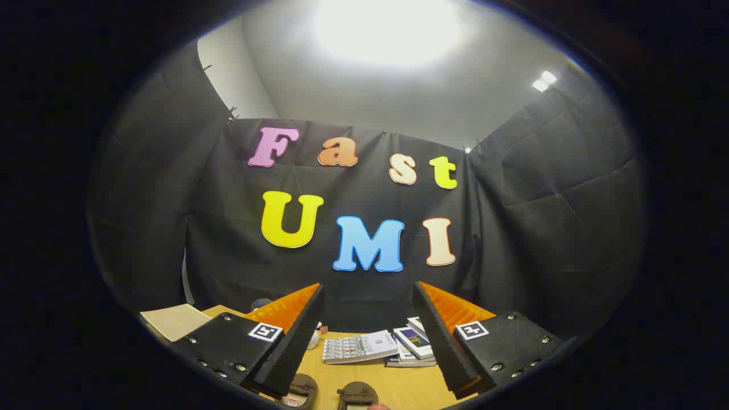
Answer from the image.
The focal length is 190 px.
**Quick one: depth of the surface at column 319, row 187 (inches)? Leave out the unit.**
37.8

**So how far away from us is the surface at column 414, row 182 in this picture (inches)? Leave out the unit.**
41.9

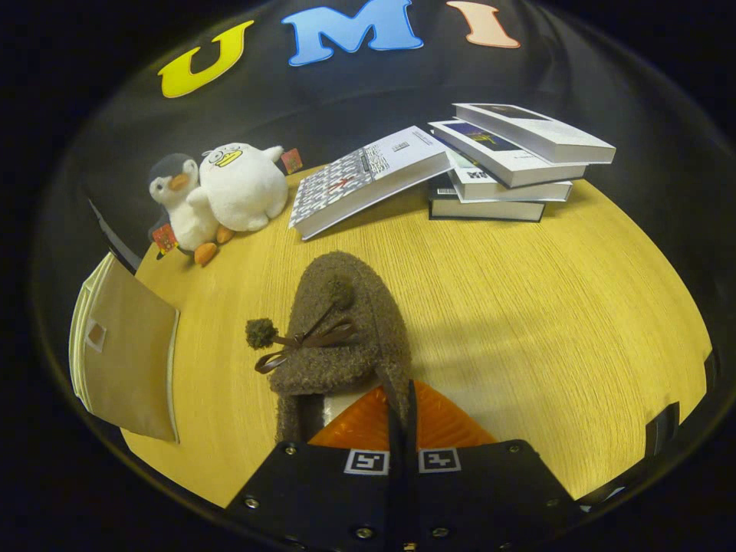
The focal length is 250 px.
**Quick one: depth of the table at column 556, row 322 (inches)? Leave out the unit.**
7.7

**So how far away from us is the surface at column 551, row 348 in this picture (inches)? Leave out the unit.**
7.2

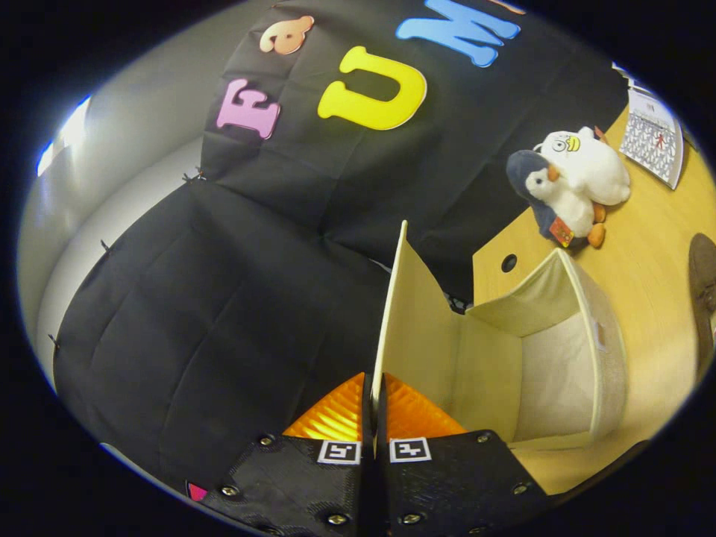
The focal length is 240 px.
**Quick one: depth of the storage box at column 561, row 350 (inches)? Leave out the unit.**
10.4

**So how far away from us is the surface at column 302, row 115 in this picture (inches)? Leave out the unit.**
25.0

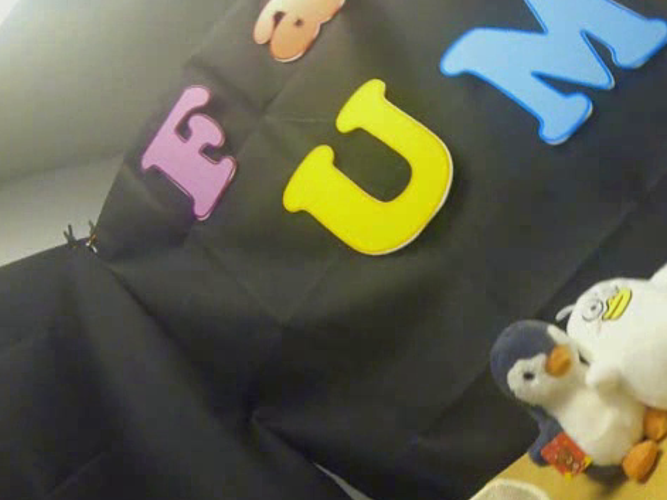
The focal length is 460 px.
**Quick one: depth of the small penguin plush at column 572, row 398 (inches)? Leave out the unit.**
15.9

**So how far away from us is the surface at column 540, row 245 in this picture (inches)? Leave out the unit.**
28.8

